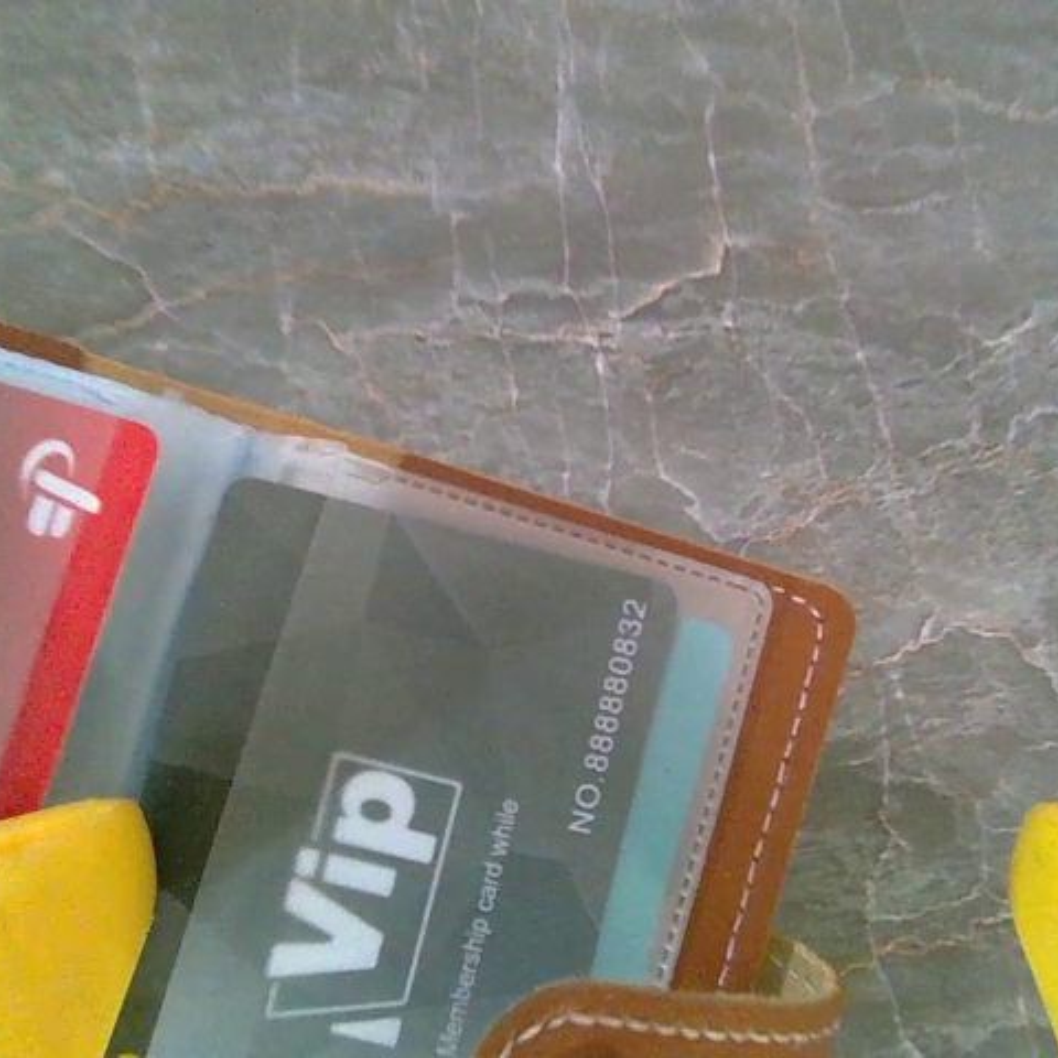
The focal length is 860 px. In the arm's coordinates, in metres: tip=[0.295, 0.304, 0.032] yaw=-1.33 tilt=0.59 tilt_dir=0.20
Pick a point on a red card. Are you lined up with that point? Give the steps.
Red card: pixel (1, 596)
Where the gripper would land: (584, 840)
Error right in the image: about -0.062 m
Error up in the image: about 0.027 m
Image right, in the arm's axes = (cos(yaw), sin(yaw)) = (cos(-1.33), sin(-1.33)) = (0.238, -0.971)
Image up, in the arm's axes = (-sin(yaw), cos(yaw)) = (0.971, 0.238)
Move = error right * image right + error up * image up = -0.062 * (0.238, -0.971) + 0.027 * (0.971, 0.238) = (0.011, 0.067) m
New position = tip + move = (0.295, 0.304) + (0.011, 0.067) = (0.306, 0.371) m
Length of the move = sqrt(0.011^2 + 0.067^2) = 0.068 m
Lined up (within 0.02 m)? 0.068 >= 0.02, so no
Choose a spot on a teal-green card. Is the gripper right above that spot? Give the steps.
Teal-green card: pixel (441, 752)
Where the gripper would land: (584, 840)
Error right in the image: about -0.015 m
Error up in the image: about 0.010 m
Image right, in the arm's axes = (cos(yaw), sin(yaw)) = (cos(-1.33), sin(-1.33)) = (0.238, -0.971)
Image up, in the arm's axes = (-sin(yaw), cos(yaw)) = (0.971, 0.238)
Move = error right * image right + error up * image up = -0.015 * (0.238, -0.971) + 0.010 * (0.971, 0.238) = (0.006, 0.017) m
New position = tip + move = (0.295, 0.304) + (0.006, 0.017) = (0.301, 0.321) m
Length of the move = sqrt(0.006^2 + 0.017^2) = 0.018 m
Lined up (within 0.02 m)? 0.018 < 0.02, so yes
